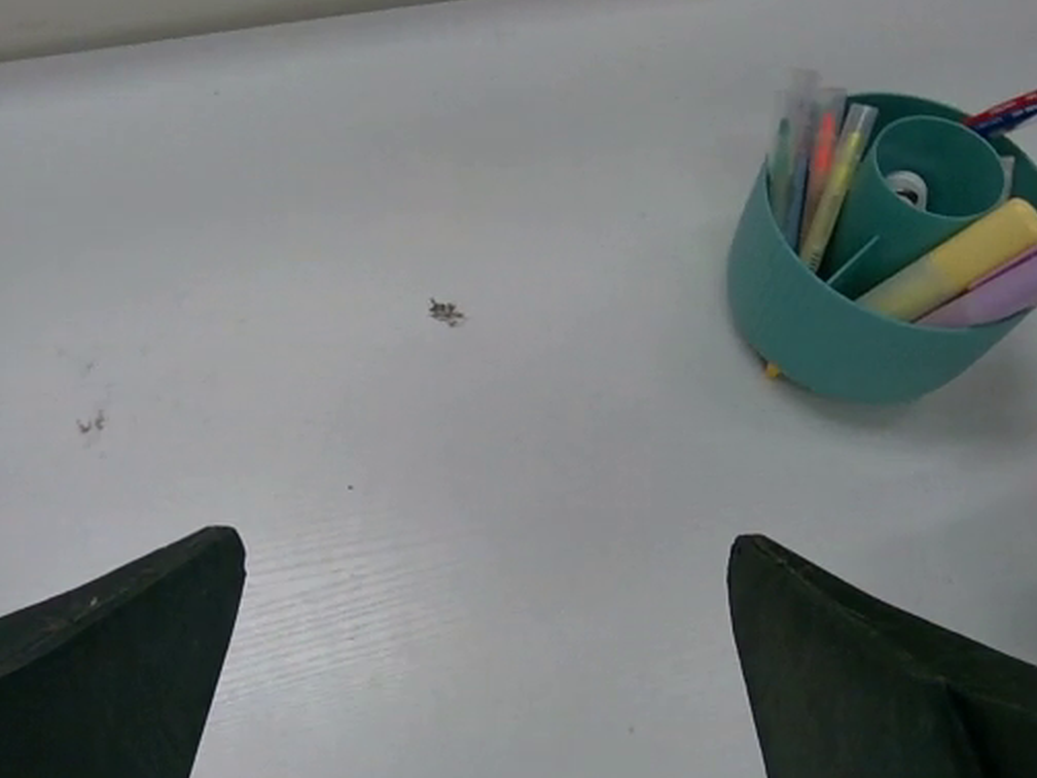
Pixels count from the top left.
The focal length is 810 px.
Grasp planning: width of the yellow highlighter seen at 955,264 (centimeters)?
2.3 centimeters
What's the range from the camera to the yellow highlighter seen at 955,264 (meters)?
0.355 meters
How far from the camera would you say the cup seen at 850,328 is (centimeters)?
37.1 centimeters
